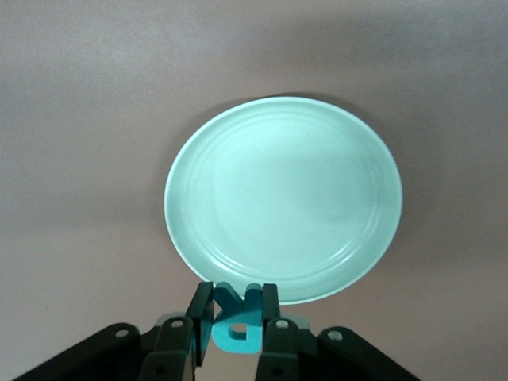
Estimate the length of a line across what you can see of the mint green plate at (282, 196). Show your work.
Real size ≈ 19.6 cm
Opposite edges: (169, 172), (397, 224)
Size in the image = sqrt((397 - 169)^2 + (224 - 172)^2) = 234 px
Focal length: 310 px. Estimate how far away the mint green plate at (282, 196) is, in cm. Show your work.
Distance = focal length * real size / size in the image = 310 * 19.6 / 234 = 26.0 cm
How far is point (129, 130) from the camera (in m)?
0.26
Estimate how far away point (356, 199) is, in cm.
27.7
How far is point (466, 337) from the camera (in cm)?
36.2
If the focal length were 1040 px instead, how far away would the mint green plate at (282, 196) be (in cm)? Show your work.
Distance = focal length * real size / size in the image = 1040 * 19.6 / 234 = 87.1 cm
